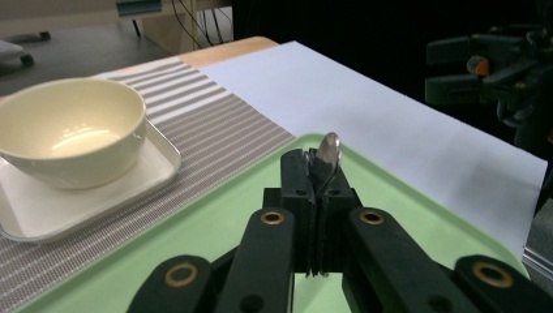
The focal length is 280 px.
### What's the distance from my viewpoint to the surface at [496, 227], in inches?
roughly 12.2 in

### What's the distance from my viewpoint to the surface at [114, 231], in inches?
roughly 9.7 in

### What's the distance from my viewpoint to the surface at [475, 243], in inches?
roughly 11.3 in

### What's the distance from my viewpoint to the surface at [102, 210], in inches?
roughly 9.5 in

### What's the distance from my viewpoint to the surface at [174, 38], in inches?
roughly 65.9 in

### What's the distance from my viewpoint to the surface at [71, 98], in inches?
roughly 11.3 in

